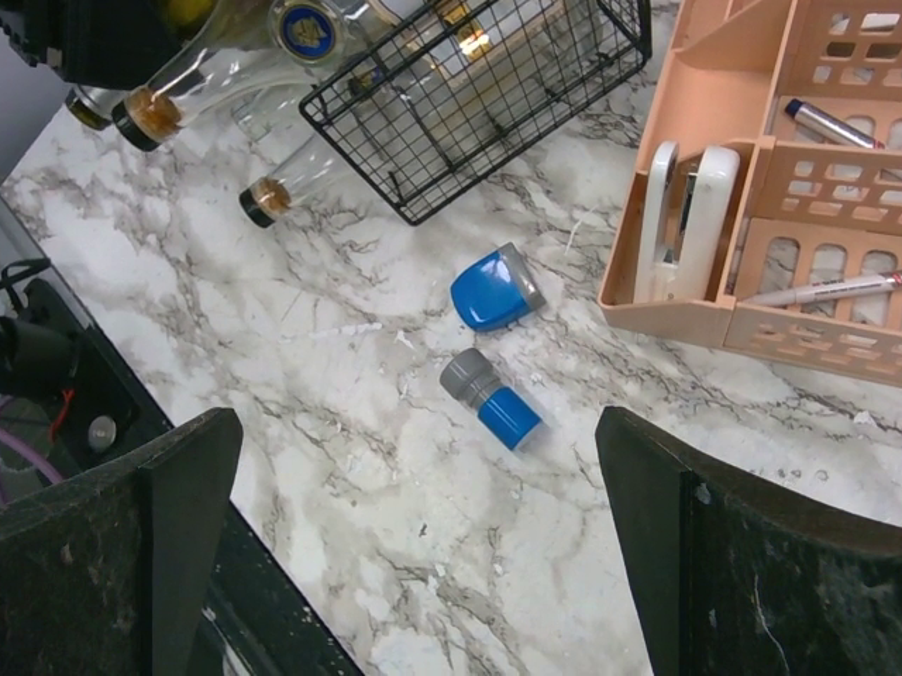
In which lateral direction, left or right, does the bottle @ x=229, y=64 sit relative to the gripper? Horizontally, the bottle @ x=229, y=64 is offset from the gripper to the left.
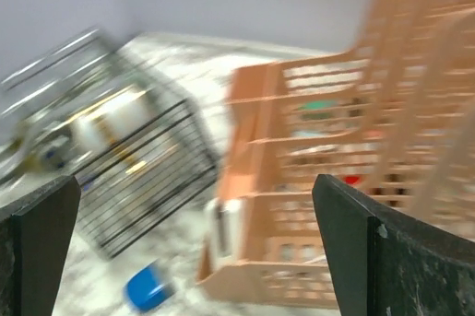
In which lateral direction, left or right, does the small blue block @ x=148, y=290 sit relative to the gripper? Horizontally, the small blue block @ x=148, y=290 is offset from the gripper to the left.
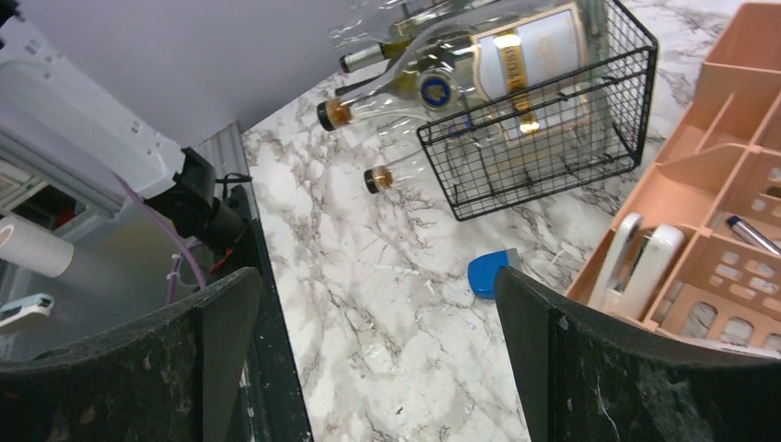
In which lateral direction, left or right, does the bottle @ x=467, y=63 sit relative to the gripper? Horizontally, the bottle @ x=467, y=63 is offset from the gripper to the right.
